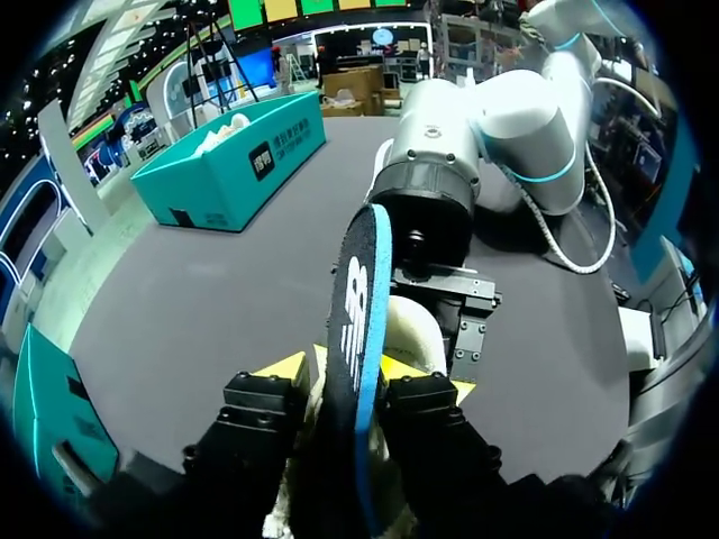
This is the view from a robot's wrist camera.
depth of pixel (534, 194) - 20.9 centimeters.
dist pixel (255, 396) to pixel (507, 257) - 30.9 centimeters.
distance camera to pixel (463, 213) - 11.4 centimeters.
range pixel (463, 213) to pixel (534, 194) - 19.2 centimeters.
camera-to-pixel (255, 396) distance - 7.4 centimeters.
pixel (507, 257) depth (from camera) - 26.1 centimeters.
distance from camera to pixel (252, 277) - 28.5 centimeters.
